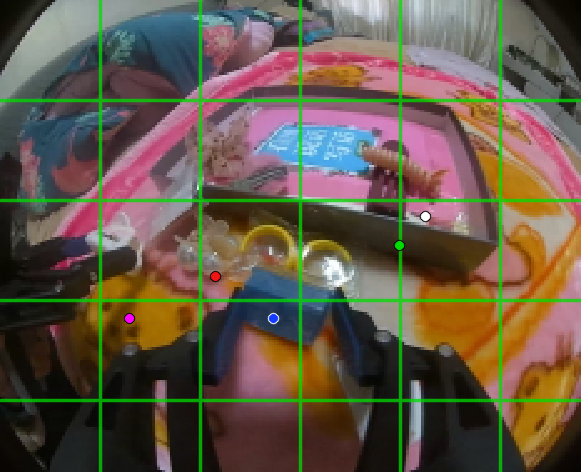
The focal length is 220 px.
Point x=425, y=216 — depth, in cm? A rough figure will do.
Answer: That's 15cm.
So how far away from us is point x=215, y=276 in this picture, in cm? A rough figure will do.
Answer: Close to 15cm.
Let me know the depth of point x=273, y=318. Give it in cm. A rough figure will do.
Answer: 11cm or so.
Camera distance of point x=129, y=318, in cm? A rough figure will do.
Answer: Point x=129, y=318 sits about 14cm away.
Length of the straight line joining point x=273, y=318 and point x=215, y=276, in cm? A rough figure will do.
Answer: Close to 6cm.
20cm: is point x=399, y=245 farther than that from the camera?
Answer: No
